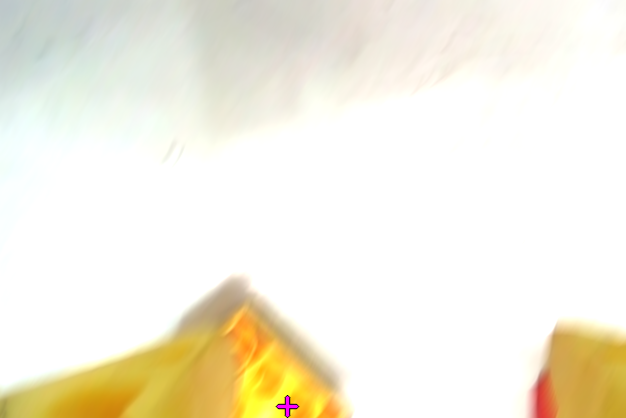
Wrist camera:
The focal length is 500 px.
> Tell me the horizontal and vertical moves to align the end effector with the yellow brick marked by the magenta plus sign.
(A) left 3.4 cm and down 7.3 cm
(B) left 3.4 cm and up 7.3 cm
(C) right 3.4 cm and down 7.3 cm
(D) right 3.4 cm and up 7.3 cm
A
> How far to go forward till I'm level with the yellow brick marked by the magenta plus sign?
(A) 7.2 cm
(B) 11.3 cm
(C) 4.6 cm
C
